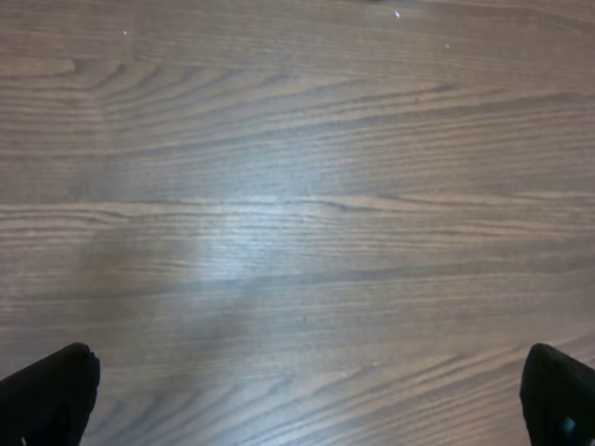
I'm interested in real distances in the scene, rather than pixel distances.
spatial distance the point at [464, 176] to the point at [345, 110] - 146 millimeters
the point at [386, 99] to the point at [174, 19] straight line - 216 millimeters
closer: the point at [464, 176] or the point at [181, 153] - the point at [181, 153]
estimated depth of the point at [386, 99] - 410 millimeters
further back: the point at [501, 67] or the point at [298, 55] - the point at [501, 67]
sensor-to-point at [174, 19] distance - 365 millimeters
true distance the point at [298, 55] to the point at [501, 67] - 238 millimeters
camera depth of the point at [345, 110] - 398 millimeters
